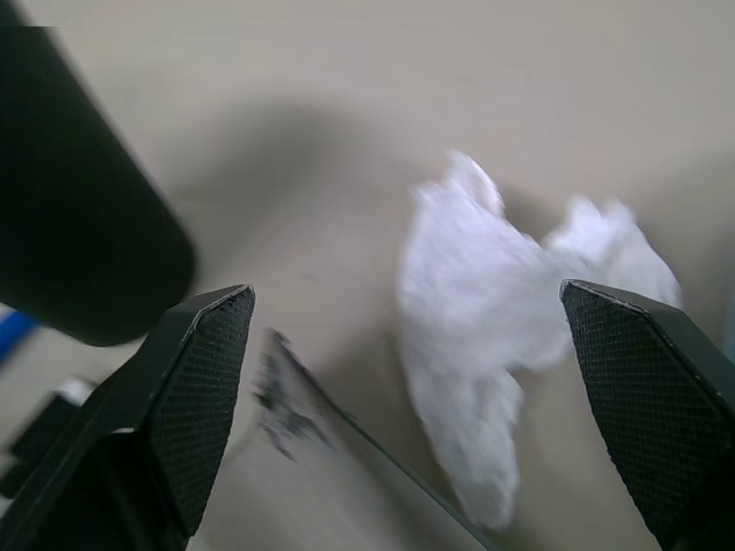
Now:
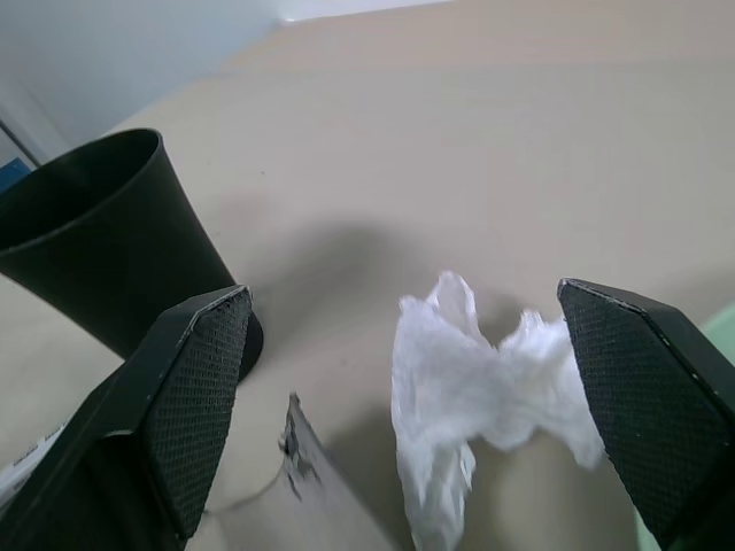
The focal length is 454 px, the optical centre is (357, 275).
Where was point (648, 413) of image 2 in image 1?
on the gripper
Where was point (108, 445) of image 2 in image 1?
on the gripper
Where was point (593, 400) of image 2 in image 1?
on the gripper
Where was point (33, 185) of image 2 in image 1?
out of view
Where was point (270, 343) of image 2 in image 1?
[206, 261]
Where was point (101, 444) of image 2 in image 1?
on the gripper
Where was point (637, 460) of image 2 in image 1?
on the gripper
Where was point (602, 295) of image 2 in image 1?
on the gripper
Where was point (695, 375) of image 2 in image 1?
on the gripper
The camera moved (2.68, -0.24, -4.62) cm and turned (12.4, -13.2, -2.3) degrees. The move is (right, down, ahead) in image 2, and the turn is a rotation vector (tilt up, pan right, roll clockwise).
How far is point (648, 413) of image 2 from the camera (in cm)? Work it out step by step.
Match in image 1: it moves with the camera, so can't triangulate
Depth: about 7.0 cm
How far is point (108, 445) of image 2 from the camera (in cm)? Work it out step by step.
Match in image 1: it moves with the camera, so can't triangulate
Depth: about 5.6 cm
